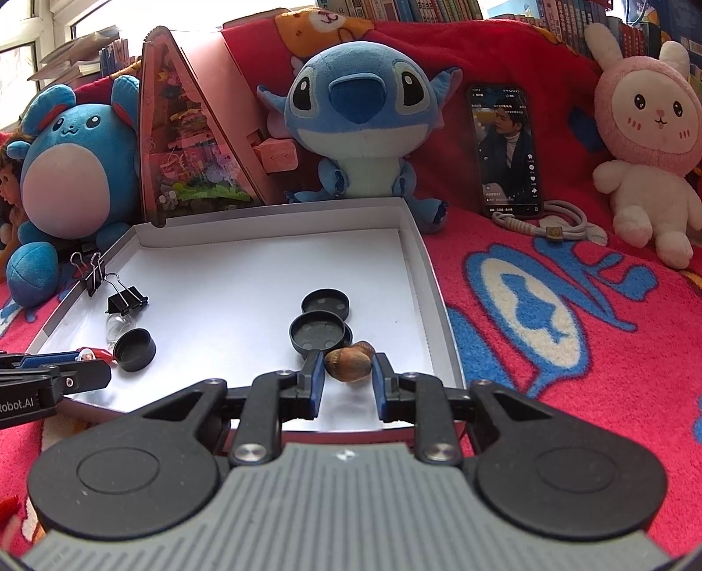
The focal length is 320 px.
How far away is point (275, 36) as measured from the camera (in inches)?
12.45

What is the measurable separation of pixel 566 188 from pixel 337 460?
0.422m

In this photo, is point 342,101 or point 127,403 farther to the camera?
point 342,101

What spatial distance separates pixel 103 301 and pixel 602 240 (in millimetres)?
521

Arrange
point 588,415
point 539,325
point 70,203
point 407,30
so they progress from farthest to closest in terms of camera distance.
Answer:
point 407,30 > point 70,203 > point 539,325 > point 588,415

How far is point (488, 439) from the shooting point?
6.6 cm

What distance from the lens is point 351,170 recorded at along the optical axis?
0.300m

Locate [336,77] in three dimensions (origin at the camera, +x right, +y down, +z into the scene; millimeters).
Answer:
(-8, -171, 240)

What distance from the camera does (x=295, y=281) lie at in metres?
0.261

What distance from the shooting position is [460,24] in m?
0.297

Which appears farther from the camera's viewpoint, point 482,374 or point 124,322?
point 124,322

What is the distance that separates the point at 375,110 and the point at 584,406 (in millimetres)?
268

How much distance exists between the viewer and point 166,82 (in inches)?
10.02

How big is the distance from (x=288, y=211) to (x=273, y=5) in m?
0.487

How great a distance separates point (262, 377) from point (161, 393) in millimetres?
134

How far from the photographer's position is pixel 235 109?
0.983 ft

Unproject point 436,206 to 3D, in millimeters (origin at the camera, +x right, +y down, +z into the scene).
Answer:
(87, -70, 303)

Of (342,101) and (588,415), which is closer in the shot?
(588,415)

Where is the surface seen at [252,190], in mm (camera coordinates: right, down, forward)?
(-95, -89, 313)

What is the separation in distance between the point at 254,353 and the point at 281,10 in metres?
0.416

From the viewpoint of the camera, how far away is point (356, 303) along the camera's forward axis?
0.236m

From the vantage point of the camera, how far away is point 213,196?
328mm

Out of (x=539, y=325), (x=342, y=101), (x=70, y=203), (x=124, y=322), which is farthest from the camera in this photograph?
(x=70, y=203)
